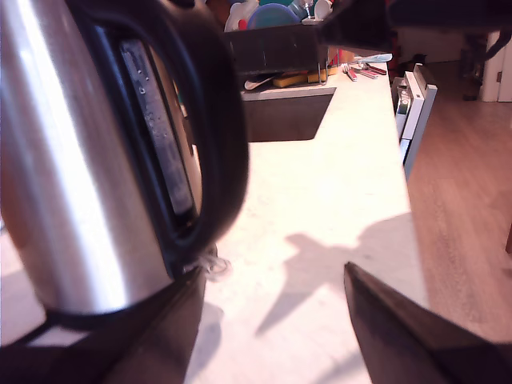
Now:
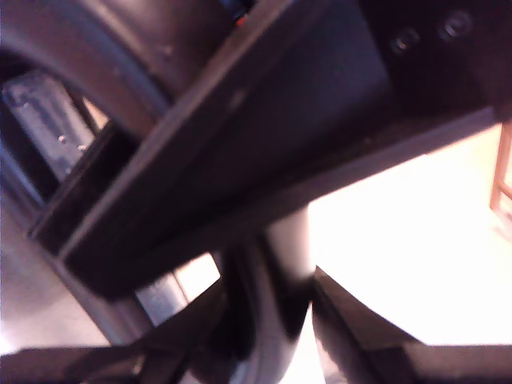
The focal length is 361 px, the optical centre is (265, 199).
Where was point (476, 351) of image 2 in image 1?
on the gripper
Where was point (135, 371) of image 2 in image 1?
on the gripper
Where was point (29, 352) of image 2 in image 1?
on the gripper
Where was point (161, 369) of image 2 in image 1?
on the gripper
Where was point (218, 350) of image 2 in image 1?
on the gripper
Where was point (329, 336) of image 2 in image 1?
on the gripper
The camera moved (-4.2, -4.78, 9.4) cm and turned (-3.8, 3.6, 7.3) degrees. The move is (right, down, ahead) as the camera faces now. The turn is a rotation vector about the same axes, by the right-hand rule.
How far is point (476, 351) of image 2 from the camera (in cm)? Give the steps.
Match in image 1: it moves with the camera, so can't triangulate
Estimated depth ≈ 5.6 cm
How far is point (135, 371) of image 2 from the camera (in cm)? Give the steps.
Match in image 1: it moves with the camera, so can't triangulate
Estimated depth ≈ 5.4 cm
